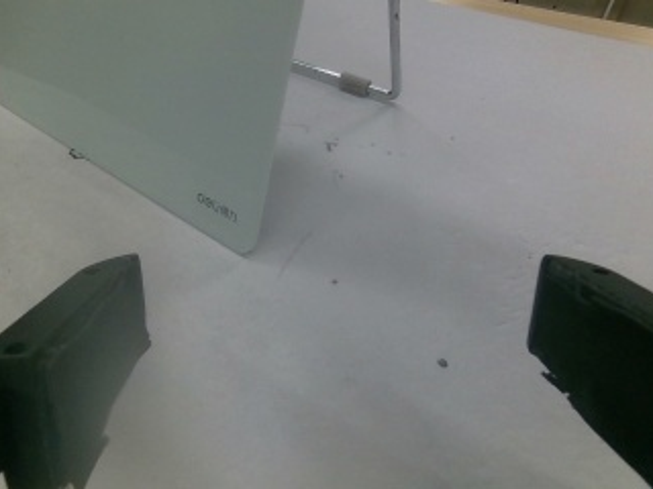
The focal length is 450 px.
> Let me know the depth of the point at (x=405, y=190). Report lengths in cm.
Around 20.2 centimetres
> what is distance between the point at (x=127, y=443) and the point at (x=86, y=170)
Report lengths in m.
Around 0.141 metres
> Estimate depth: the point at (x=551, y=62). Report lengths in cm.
Around 29.7 centimetres
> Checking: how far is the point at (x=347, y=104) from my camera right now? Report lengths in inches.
Around 10.1 inches
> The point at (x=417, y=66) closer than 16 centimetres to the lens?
No
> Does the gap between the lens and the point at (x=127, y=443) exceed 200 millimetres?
No
